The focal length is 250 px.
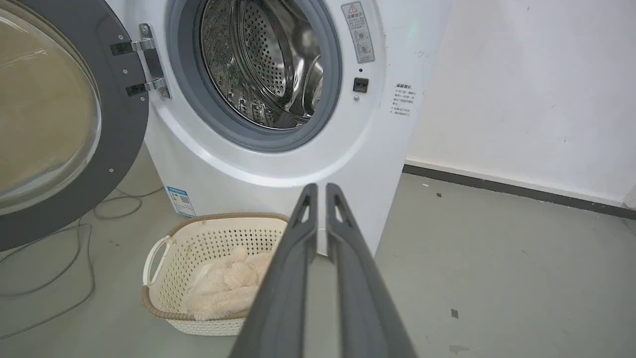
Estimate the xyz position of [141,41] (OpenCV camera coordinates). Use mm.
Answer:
(-331, -257, 442)

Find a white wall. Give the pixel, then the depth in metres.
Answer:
(521, 99), 0.763 metres

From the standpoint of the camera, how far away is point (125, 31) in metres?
0.42

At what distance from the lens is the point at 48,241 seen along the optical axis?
70.2 cm

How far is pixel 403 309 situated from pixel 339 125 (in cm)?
47.8

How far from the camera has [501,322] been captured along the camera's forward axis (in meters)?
0.57

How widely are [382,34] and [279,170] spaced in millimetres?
338

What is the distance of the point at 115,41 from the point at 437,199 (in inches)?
40.09

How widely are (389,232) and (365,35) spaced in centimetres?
60.3

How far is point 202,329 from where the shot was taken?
1.532 ft

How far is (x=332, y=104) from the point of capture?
43.0 cm

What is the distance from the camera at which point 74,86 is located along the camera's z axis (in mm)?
361

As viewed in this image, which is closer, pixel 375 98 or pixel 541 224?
pixel 375 98

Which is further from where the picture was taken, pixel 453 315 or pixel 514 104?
pixel 514 104

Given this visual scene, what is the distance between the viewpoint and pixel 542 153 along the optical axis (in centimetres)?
83.7

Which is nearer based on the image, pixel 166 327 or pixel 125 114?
pixel 125 114

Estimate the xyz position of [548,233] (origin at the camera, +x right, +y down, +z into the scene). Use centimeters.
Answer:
(79.5, 19.2, 80.2)

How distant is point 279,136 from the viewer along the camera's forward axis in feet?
1.69
